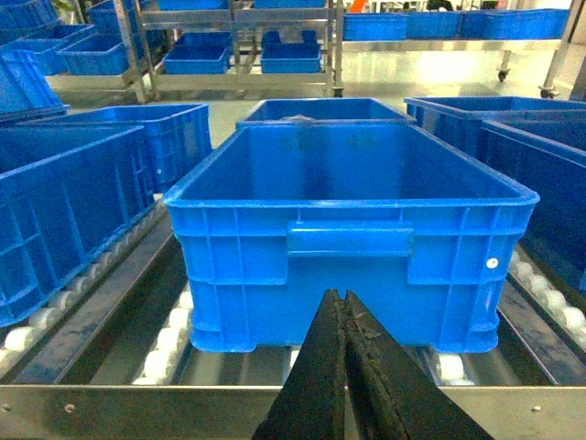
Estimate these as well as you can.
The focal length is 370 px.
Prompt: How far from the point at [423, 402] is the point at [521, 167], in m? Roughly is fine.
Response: 0.62

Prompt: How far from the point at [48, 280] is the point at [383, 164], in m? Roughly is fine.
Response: 0.57

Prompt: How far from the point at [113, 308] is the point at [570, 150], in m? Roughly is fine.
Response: 0.59

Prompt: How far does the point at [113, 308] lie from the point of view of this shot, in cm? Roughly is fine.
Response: 43

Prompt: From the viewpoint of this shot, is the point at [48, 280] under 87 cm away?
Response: yes

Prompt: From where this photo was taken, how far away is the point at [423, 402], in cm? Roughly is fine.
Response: 6

